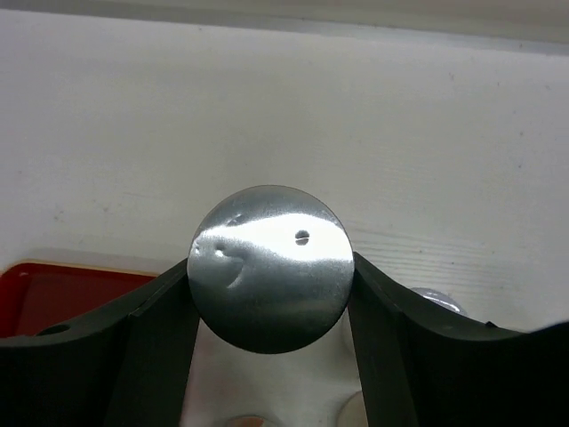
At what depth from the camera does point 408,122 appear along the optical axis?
0.32 metres

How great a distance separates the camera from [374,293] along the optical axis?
0.10 metres

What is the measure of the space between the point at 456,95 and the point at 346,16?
0.446ft

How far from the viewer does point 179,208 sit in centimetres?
30.7

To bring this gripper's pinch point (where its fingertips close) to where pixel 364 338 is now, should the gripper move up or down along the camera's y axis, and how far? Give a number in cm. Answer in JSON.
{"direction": "down", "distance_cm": 2.0}

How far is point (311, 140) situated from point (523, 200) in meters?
0.19

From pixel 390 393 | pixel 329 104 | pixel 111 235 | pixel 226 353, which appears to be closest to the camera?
pixel 390 393

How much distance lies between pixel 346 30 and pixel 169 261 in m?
0.28

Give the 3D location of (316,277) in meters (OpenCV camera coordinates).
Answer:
(0.010, 0.020, 0.118)

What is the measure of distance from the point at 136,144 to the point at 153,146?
0.64 inches

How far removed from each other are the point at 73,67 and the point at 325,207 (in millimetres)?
347

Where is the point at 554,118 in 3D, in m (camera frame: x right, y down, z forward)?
(0.248, -0.090, 0.319)

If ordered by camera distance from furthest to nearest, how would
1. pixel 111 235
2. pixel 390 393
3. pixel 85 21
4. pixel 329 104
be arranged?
pixel 85 21, pixel 329 104, pixel 111 235, pixel 390 393

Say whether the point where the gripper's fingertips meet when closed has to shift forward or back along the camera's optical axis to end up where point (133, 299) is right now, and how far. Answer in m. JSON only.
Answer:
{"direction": "back", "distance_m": 0.054}

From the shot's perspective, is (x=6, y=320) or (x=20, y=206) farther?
(x=20, y=206)

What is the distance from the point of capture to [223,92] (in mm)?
334

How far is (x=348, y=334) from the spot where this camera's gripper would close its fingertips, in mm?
159

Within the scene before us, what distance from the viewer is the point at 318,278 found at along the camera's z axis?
11.8 cm

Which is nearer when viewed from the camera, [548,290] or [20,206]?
[548,290]

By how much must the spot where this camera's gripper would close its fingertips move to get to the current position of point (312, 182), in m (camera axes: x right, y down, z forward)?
(0.028, -0.049, 0.160)

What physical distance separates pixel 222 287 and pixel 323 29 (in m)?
0.32

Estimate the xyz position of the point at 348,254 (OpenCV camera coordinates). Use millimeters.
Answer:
(21, 13, 121)

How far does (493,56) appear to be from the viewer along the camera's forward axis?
1.105 feet

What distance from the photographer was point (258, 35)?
34.9 cm

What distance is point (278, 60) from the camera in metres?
0.34

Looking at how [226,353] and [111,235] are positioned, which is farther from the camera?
[111,235]

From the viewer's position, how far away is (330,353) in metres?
0.28
